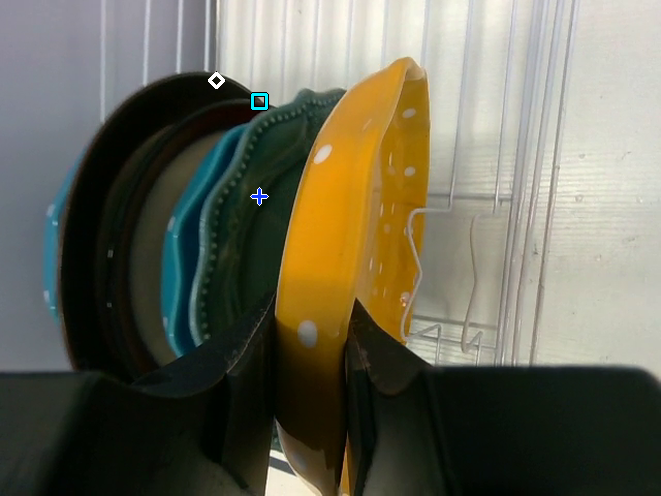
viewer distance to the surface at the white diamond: 22.9 centimeters
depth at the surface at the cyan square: 24.1 centimeters
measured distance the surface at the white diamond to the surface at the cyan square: 2.7 centimeters
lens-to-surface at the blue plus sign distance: 18.7 centimeters
